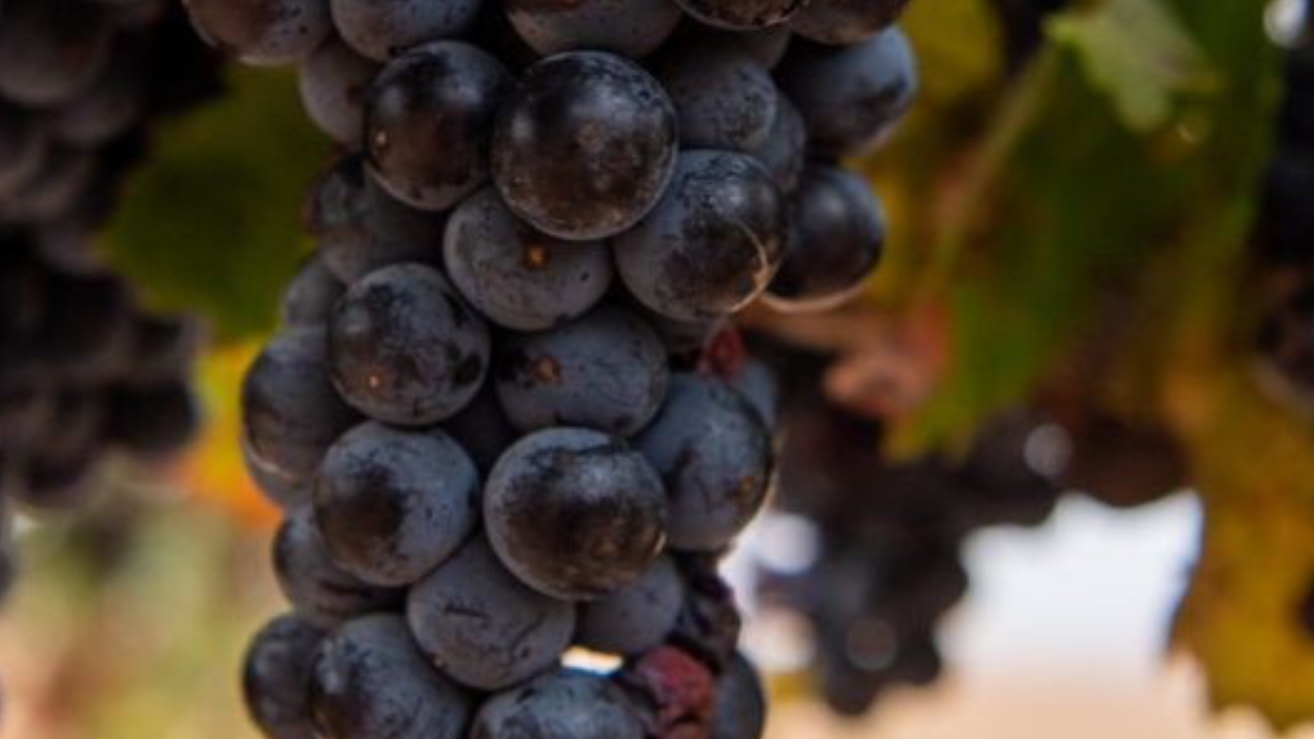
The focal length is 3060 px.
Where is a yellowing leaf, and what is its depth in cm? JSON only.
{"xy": [1265, 562], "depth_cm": 38.2}
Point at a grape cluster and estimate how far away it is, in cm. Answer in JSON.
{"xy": [528, 146], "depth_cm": 24.9}
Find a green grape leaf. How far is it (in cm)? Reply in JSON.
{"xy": [1100, 200], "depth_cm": 38.2}
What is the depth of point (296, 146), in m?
0.336
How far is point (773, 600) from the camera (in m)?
0.486
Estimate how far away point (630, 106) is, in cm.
24.9
